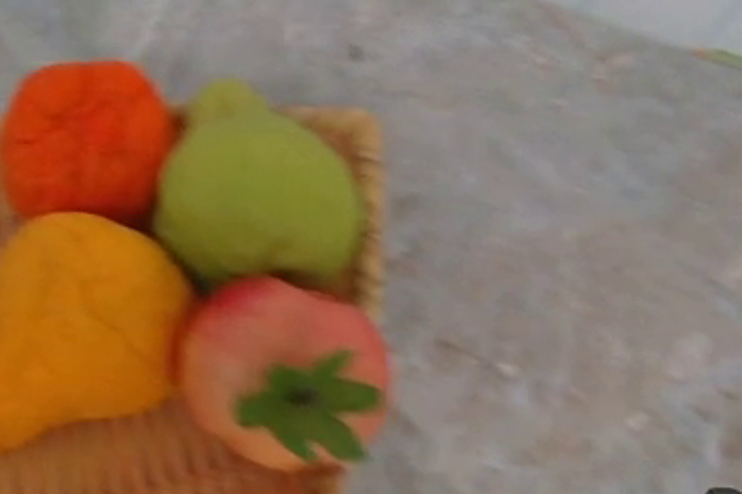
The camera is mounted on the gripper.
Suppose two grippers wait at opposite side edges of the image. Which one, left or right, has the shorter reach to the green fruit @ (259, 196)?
Left.
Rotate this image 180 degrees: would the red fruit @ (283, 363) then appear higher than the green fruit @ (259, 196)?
Yes.
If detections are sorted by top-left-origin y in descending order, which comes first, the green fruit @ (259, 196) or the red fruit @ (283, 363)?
The red fruit.
